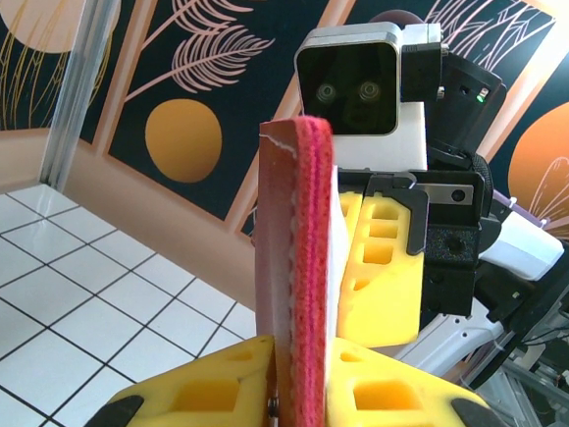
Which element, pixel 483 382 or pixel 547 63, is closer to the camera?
pixel 547 63

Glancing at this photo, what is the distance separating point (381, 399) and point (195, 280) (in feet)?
2.55

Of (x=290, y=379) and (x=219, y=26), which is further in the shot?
(x=219, y=26)

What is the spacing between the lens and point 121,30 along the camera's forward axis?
789mm

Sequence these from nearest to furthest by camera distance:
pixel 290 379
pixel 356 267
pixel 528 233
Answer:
pixel 290 379 < pixel 356 267 < pixel 528 233

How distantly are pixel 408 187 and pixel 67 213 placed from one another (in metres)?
0.81

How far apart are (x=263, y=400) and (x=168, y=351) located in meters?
0.61

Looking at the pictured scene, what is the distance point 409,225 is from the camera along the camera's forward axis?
0.15 metres

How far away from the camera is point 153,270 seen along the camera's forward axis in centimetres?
77.7

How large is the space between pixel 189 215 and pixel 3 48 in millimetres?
441

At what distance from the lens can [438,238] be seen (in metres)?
0.18

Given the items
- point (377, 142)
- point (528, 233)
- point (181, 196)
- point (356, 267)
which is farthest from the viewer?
point (181, 196)

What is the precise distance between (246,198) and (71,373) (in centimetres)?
44.6

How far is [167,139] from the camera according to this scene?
834 millimetres

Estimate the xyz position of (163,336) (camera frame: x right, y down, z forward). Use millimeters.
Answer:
(-201, 203, 643)

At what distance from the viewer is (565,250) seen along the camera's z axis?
42.9 cm

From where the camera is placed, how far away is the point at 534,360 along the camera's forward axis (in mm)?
1168

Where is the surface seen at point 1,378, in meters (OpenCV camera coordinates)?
(-0.343, 0.200, 0.469)

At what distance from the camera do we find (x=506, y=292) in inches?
18.24

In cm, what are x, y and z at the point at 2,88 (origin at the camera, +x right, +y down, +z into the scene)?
(-50.3, -22.2, 69.2)

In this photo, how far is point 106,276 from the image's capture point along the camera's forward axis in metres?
0.70

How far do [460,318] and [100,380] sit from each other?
482mm

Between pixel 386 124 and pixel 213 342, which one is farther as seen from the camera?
pixel 213 342
